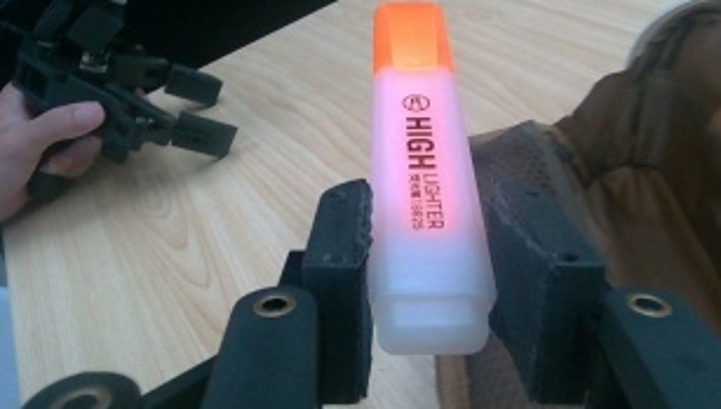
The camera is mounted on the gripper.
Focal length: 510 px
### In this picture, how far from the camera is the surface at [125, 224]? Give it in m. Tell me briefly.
Maybe 0.34m.

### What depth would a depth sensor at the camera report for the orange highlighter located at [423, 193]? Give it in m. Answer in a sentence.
The orange highlighter located at [423, 193] sits about 0.11m away.

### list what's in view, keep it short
Highlighter, two black grippers, a hand, wood-grain table, brown fabric item

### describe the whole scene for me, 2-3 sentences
A highlighter with an orange cap is upright between the black jaws of a gripper, above a light wood-grain table. At the left, a hand holds another black gripper. A brown fabric item is on the right.

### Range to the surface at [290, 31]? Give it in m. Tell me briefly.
0.50m.

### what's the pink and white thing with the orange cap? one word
Highlighter

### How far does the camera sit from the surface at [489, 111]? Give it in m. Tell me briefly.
Approximately 0.33m.

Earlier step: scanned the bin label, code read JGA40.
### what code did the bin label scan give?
The bin label code was JGA40.

